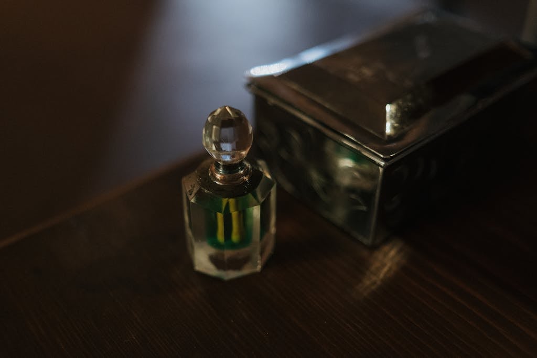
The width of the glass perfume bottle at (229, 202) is 3.0cm.
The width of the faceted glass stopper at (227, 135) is 1.5cm.
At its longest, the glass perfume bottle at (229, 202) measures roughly 5.8cm.
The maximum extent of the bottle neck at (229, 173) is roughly 1.4cm.
